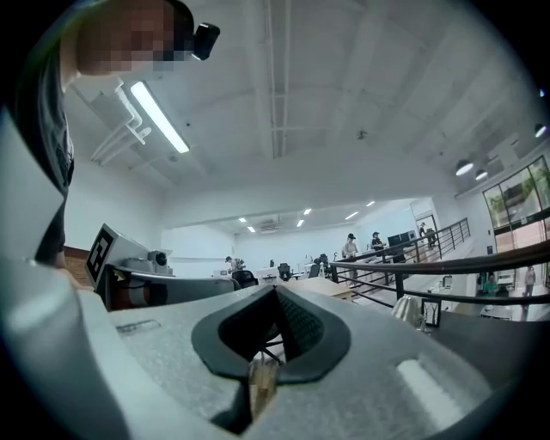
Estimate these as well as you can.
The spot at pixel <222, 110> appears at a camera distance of one hundred fifty-six centimetres.
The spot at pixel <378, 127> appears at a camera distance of two hundred eleven centimetres.
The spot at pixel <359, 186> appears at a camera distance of two hundred fifty-nine centimetres.
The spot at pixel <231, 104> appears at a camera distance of one hundred fifty centimetres.
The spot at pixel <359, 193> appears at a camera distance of two hundred fifty-seven centimetres.
